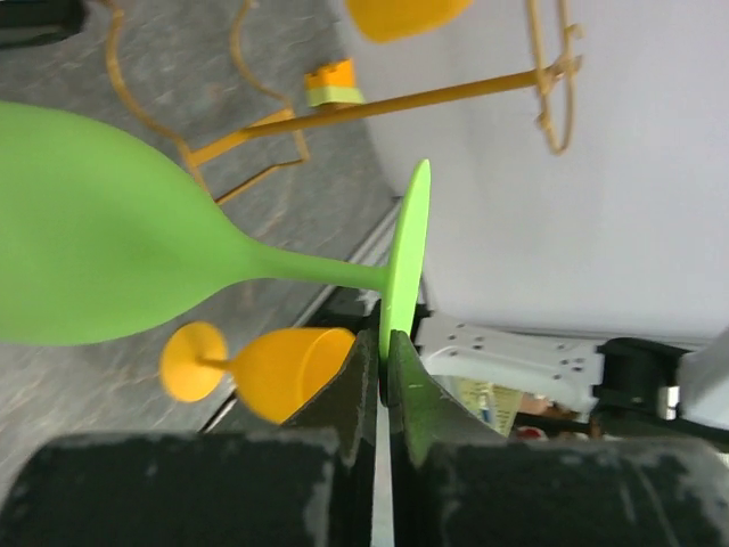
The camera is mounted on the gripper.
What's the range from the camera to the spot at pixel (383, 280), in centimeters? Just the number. 13.6
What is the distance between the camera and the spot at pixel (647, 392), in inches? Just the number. 18.2
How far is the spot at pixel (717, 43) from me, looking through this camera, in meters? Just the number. 0.527
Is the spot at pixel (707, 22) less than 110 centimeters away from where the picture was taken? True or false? True
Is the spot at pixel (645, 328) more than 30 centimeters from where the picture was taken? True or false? True
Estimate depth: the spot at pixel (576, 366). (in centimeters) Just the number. 49.1
